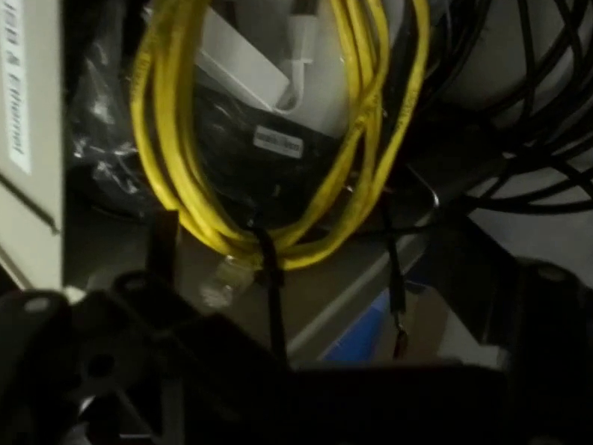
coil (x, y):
179,99
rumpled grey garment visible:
No.
